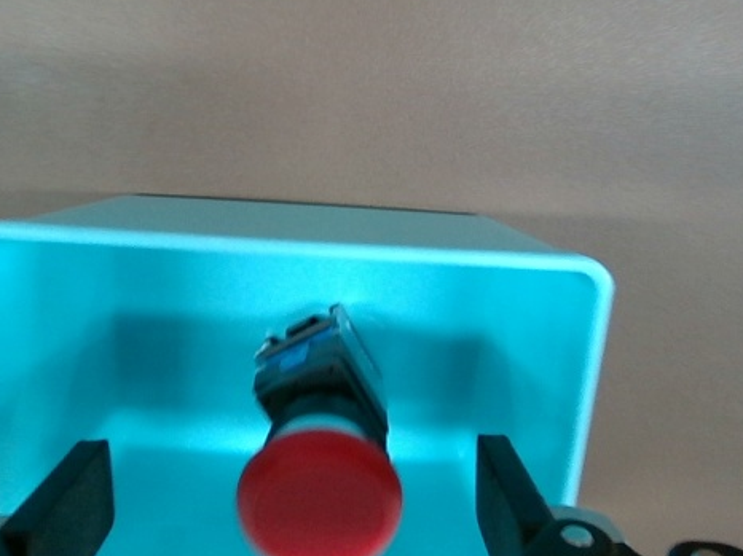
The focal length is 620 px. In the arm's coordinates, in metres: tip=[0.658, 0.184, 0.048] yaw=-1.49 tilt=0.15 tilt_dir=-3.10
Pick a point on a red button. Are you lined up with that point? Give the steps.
Red button: at (319, 497)
Going straight down, the gripper lands at: (297, 452)
Gap right in the picture ≈ 0.007 m
Gap up in the picture ≈ 0.008 m (as if seen from straight overhead; perspective puts the point's pixel below the landing spot)
Picture right, in the arm's axes = (cos(yaw), sin(yaw)) = (cos(-1.49), sin(-1.49)) = (0.081, -0.997)
Picture up, in the arm's axes = (-sin(yaw), cos(yaw)) = (0.997, 0.081)
Move = gap right × picture right + gap up × picture up = 0.007 × (0.081, -0.997) + 0.008 × (0.997, 0.081) = (0.009, -0.006) m
New position = tip + move = (0.658, 0.184) + (0.009, -0.006) = (0.667, 0.178) m
Length of the move = √(0.009² + (-0.006)²) = 0.011 m
Lined up (within 0.02 m)? 0.011 < 0.02, so yes
